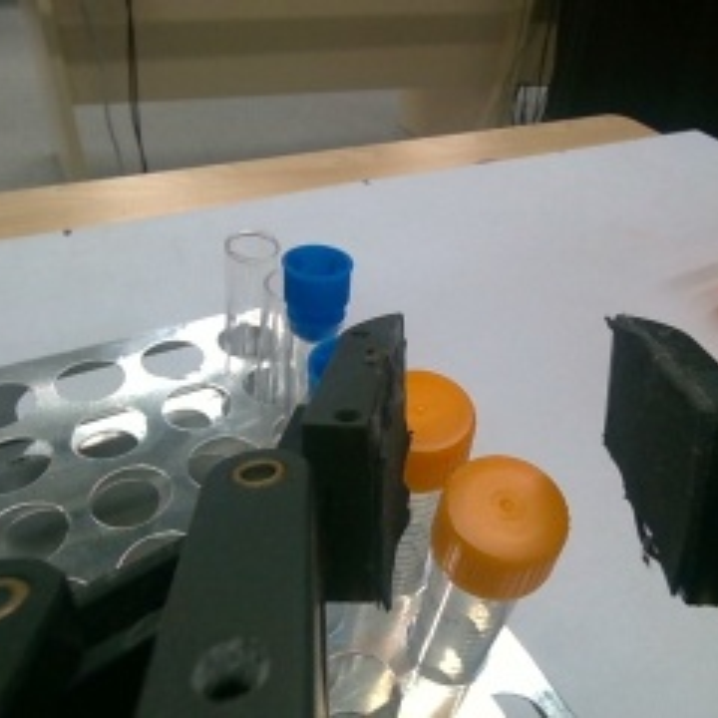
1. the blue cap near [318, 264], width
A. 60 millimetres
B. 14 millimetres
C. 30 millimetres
B
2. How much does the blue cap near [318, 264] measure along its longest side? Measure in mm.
22 millimetres
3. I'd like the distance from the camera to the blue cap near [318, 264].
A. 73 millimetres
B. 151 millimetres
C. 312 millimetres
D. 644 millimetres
B
